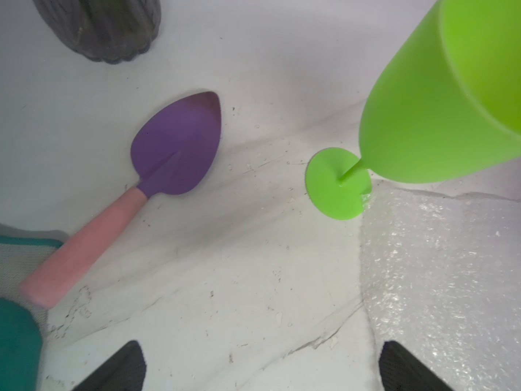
How far away is the bubble wrap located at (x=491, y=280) from the hand's fingertips? Use cm.
31.1 centimetres.
